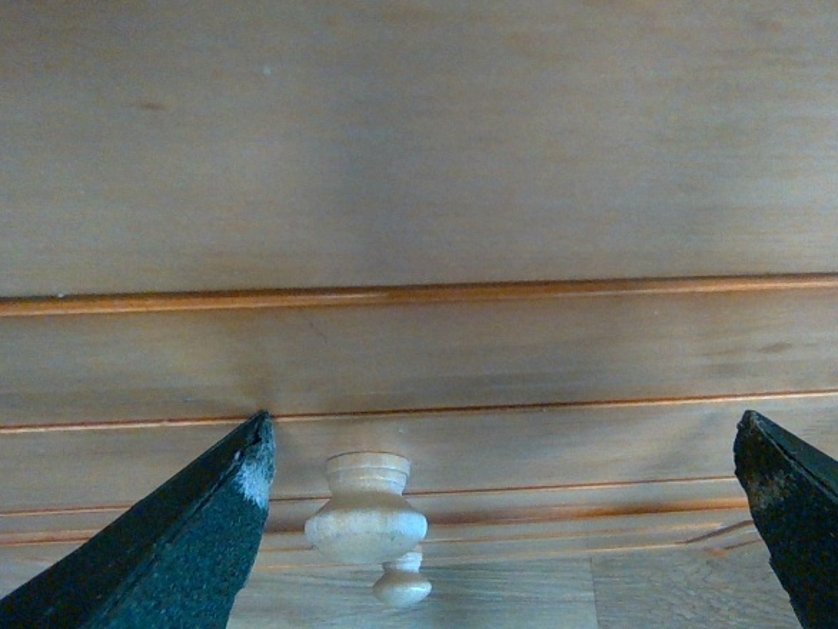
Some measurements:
### Does the pale wooden knob near (365, 522) lie closer than 0.016 m to the tips of the claw?
[A] No
[B] Yes
[A] No

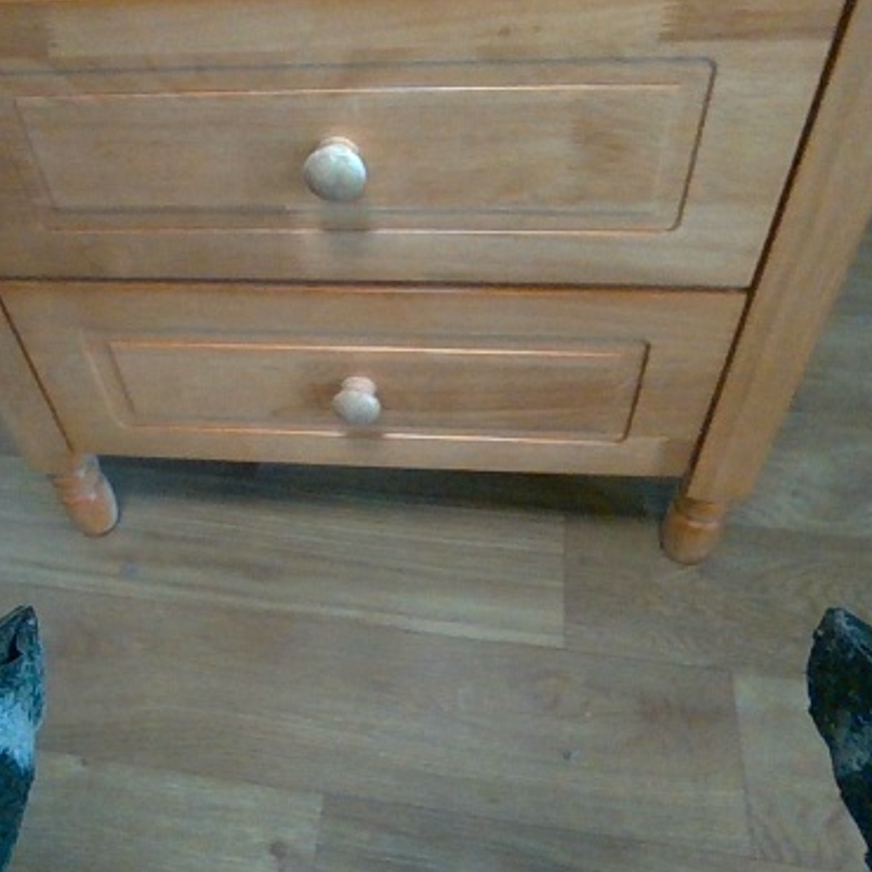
### Does the drawer near (354, 128) lie closer than 0.2 m to the tips of the claw?
[A] Yes
[B] No
[B] No

